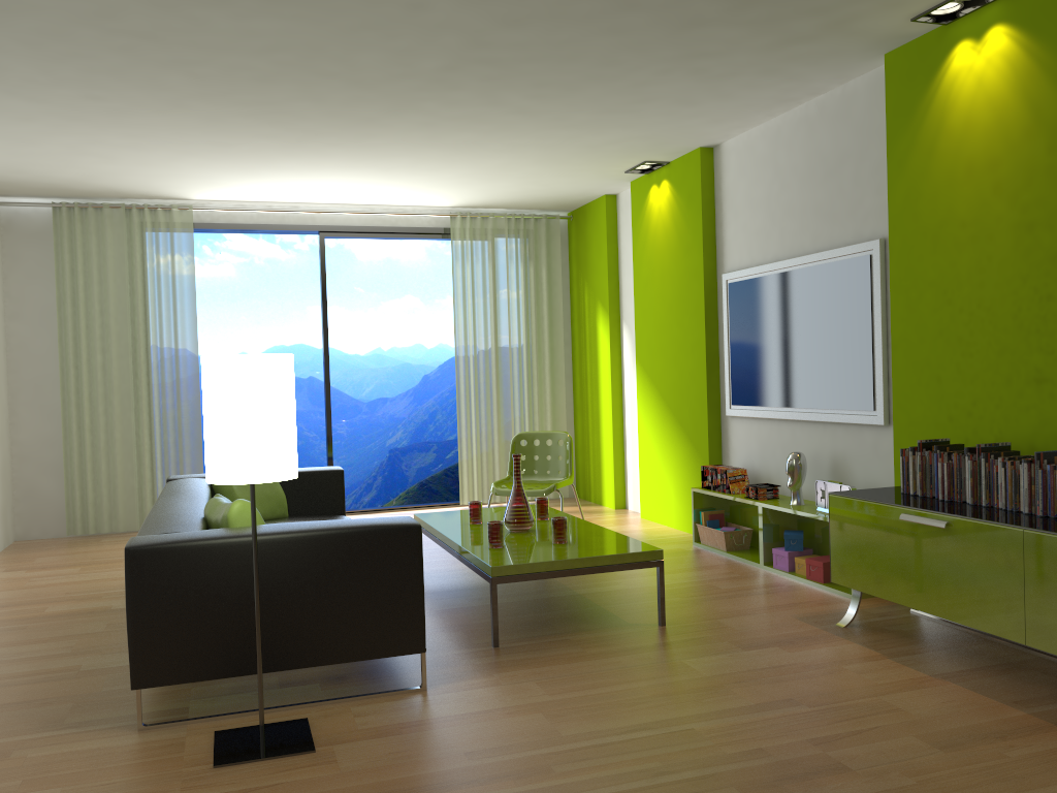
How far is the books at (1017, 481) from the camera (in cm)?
353.0
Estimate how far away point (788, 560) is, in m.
5.08
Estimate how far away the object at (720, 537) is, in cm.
583.9
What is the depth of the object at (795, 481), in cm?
513.0
